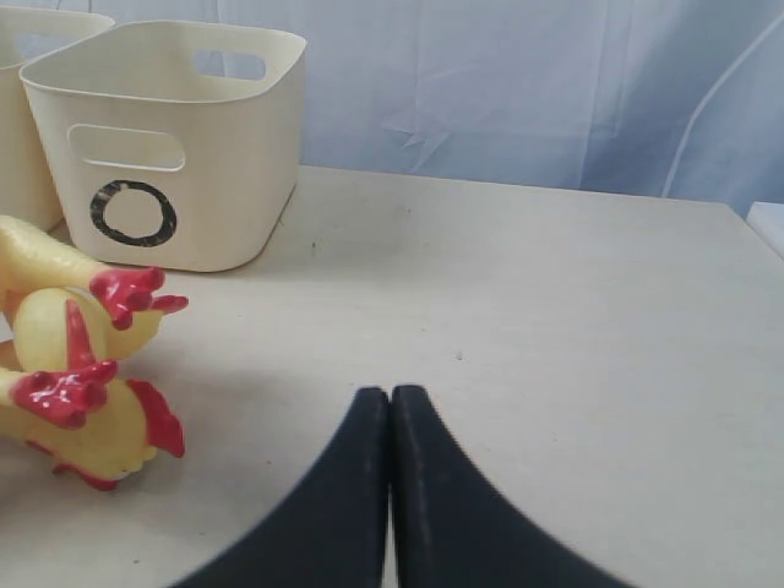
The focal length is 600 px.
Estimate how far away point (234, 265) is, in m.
0.49
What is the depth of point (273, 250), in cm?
53.0
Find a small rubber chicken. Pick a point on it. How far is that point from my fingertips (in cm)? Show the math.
Where the fingertips would meet: at (387, 428), depth ≈ 12.0 cm
Small rubber chicken: at (99, 423), depth ≈ 29.4 cm
Ahead = object depth − fingertip depth = 29.4 − 12.0 = 17.4 cm
Right of the fingertips ≈ -14.0 cm
Down from the fingertips ≈ 4.3 cm
Straight-line distance = √(ahead² + right² + down²) = √(17.4² + (-14.0)² + 4.3²) = 22.7 cm
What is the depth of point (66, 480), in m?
0.32
